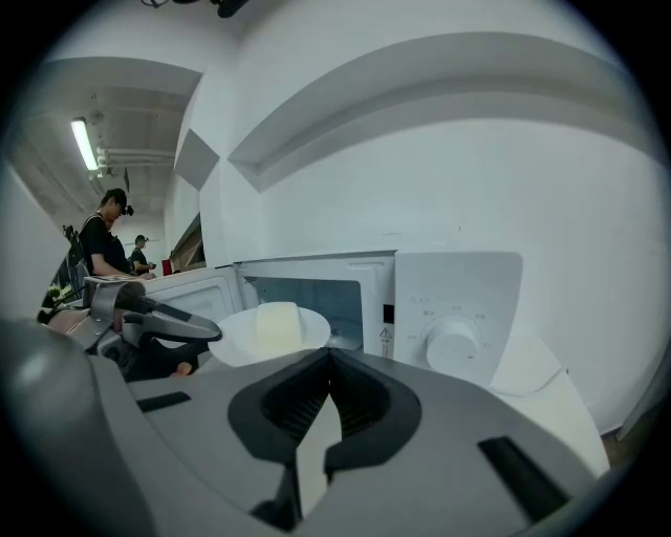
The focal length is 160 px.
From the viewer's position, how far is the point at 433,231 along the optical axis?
35.5 cm

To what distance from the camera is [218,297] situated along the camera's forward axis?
11.34 inches

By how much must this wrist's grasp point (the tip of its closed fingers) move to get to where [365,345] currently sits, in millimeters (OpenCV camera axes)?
(45, 44, 77)

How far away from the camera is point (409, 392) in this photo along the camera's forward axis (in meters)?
0.05

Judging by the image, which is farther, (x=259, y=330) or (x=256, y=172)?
(x=256, y=172)

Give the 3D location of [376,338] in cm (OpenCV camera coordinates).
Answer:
(4.9, 8.2, 17.3)

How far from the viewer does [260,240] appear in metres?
0.70

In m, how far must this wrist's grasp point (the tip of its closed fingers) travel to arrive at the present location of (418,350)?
0.08

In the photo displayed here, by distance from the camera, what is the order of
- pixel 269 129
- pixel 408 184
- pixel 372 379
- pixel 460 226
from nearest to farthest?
1. pixel 372 379
2. pixel 460 226
3. pixel 408 184
4. pixel 269 129

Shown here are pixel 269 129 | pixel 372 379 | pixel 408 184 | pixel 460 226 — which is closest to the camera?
pixel 372 379

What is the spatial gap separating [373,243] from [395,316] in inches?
13.68

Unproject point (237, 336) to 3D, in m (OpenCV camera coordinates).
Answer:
(-0.118, 0.083, 0.166)

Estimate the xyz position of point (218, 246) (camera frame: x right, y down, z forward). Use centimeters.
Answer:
(-52.4, -9.4, 61.9)

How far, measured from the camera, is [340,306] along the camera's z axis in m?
0.49

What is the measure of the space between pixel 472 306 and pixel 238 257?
29.09 inches

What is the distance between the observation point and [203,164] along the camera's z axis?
0.56 metres

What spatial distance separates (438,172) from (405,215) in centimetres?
14.2

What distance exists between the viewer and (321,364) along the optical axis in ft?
0.31

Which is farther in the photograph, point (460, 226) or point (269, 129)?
point (269, 129)

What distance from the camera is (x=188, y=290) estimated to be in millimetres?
236

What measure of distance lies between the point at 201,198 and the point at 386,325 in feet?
3.57

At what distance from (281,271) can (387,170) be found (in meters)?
0.39

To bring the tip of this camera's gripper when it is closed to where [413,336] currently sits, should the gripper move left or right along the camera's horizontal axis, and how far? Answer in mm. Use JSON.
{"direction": "right", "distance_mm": 71}

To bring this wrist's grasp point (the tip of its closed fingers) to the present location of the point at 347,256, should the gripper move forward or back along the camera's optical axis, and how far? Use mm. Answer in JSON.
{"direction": "forward", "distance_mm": 66}

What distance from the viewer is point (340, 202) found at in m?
0.48

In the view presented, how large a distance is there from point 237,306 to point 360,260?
301 millimetres

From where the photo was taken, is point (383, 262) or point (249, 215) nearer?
point (383, 262)
